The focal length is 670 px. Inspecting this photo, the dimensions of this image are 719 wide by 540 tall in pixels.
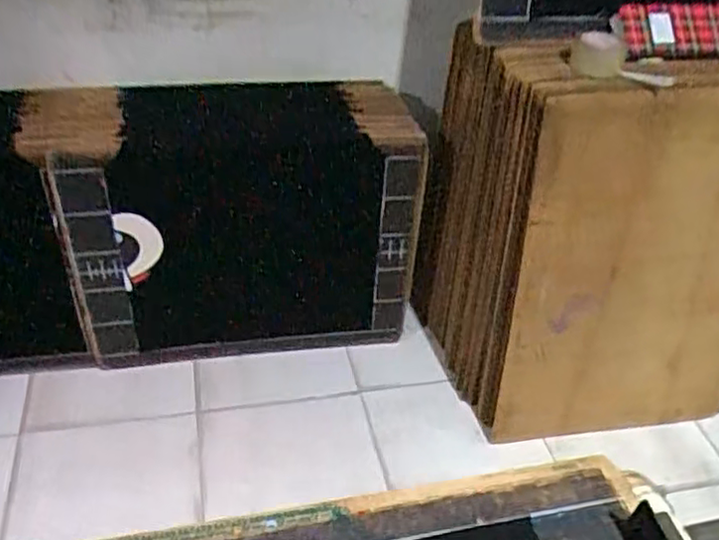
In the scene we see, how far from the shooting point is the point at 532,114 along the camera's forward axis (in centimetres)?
126.7

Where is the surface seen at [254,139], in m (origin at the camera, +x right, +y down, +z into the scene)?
(-0.242, -0.297, 1.542)

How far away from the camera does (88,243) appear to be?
4.956 feet

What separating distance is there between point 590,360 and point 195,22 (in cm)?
115.4

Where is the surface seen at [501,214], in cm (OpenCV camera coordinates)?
(32.2, -12.3, 154.0)

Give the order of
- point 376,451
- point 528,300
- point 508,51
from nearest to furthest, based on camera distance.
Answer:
1. point 508,51
2. point 528,300
3. point 376,451

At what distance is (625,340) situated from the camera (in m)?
1.542

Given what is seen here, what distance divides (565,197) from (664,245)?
281 millimetres

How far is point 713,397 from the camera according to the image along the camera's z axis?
5.421 ft

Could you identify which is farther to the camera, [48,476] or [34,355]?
[34,355]

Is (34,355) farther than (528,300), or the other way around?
(34,355)

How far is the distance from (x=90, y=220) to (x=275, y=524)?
43.37 inches

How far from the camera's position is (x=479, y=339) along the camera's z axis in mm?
1721

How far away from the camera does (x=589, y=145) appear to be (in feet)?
4.298

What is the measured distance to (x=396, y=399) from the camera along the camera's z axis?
1.675 meters

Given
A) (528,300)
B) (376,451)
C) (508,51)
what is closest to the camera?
(508,51)

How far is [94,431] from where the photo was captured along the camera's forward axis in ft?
5.040

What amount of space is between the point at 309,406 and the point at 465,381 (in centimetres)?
41.0

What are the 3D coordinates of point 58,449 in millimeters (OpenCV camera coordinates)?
(-701, 417, 1509)

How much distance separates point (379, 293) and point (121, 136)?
742 millimetres

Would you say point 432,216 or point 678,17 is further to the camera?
point 432,216

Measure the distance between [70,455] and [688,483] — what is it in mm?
1423

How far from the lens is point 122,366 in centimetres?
167.9
